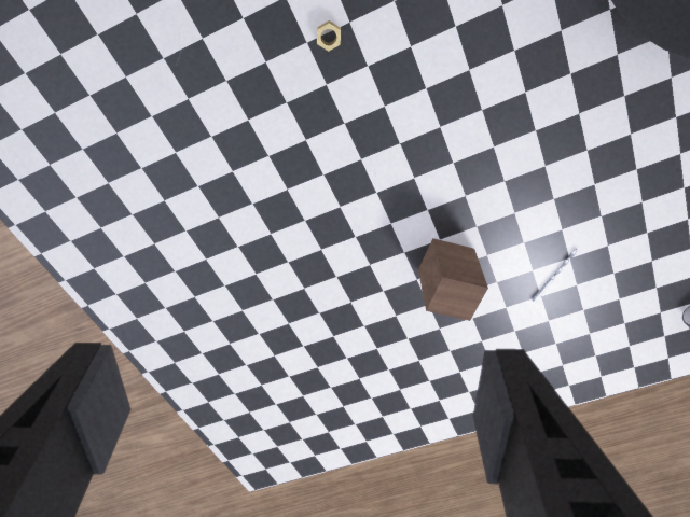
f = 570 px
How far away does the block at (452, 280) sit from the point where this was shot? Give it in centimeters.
~36.2 centimeters
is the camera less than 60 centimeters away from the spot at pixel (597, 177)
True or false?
True
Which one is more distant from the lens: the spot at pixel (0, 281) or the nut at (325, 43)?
The spot at pixel (0, 281)
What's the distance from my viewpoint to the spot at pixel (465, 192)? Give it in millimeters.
~377 millimeters
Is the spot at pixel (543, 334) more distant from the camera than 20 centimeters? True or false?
True
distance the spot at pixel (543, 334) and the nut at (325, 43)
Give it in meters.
~0.278 meters
